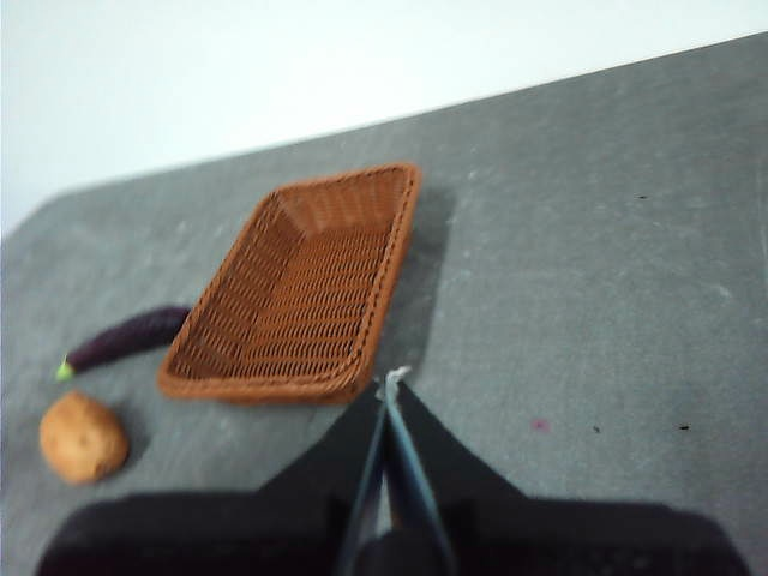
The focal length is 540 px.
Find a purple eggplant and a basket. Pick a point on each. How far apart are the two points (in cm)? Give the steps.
Purple eggplant: at (153, 329), depth ≈ 55.6 cm
Basket: at (283, 327), depth ≈ 51.7 cm
Offset in the image plane ≈ 14.2 cm
Depth offset = 55.6 − 51.7 = 3.9 cm
Total distance = √(offset in the image plane² + depth offset²) = √(14.2² + 3.9²) = 14.7 cm
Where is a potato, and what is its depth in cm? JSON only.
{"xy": [84, 443], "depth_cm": 44.1}
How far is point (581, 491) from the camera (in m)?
0.334
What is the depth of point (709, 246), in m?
0.437
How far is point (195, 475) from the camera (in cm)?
44.0
